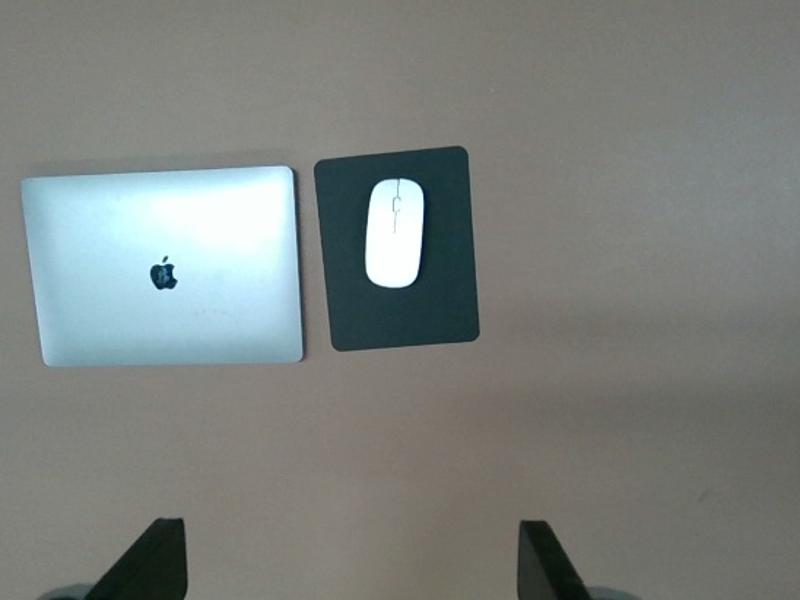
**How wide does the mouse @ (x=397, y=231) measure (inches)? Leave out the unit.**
2.3

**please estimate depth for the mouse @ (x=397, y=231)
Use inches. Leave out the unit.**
23.2

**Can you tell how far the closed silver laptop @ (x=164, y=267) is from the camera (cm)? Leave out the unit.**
62.5

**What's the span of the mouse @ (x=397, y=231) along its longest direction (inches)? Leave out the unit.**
4.5

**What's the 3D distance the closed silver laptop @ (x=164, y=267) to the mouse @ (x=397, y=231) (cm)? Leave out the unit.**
26.3

